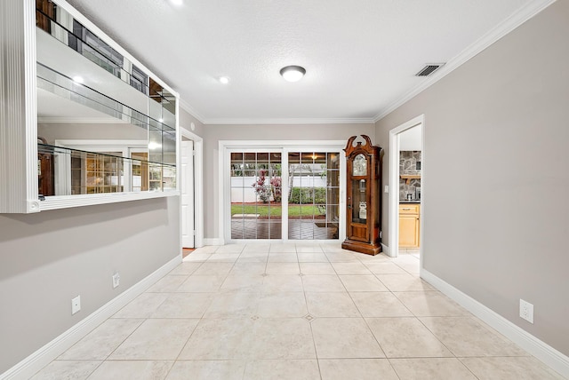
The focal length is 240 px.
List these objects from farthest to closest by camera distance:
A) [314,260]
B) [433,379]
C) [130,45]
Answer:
[314,260] → [130,45] → [433,379]

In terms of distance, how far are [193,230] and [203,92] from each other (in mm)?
2473

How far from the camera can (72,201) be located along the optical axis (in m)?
1.61

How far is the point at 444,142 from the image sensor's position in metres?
2.65

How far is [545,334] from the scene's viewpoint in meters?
1.62

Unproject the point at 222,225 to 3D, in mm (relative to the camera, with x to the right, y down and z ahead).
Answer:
(-1215, 690, 4738)

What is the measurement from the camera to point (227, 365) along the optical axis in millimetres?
1595

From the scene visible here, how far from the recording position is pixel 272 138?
4.70 m

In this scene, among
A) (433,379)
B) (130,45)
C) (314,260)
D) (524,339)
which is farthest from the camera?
(314,260)

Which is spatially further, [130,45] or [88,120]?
[130,45]

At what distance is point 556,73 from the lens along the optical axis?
155cm

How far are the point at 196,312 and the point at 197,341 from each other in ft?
1.46

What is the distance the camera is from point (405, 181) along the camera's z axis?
526 cm

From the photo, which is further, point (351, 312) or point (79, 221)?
point (351, 312)

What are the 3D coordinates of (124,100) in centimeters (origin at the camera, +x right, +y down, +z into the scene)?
(-145, -81, 218)

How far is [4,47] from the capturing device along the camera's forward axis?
51.4 inches

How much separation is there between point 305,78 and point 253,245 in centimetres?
315

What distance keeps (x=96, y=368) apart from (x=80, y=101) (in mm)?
1830

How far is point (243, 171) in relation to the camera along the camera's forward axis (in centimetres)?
487

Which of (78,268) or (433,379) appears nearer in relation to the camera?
(433,379)

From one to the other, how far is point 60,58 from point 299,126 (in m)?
3.60

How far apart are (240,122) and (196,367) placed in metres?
3.96

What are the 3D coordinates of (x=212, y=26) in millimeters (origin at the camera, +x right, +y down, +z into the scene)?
(-578, -1308, 1923)
